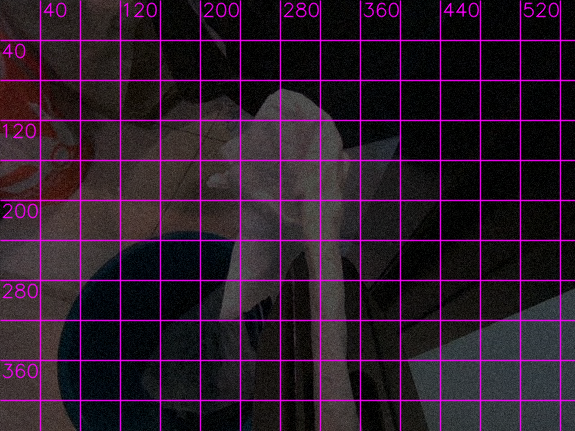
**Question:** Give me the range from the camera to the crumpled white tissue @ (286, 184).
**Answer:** around 10.9 cm

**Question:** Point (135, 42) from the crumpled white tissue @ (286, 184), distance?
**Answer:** around 80.7 cm

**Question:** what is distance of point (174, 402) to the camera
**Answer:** around 65.8 cm

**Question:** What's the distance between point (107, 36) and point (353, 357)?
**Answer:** around 84.4 cm

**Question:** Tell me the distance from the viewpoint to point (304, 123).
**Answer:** around 9.5 cm

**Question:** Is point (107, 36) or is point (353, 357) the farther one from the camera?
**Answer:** point (107, 36)

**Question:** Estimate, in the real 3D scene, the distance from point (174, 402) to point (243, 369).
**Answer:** around 19.5 cm

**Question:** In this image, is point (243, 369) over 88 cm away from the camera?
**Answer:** no

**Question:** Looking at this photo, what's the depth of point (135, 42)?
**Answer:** around 76.6 cm

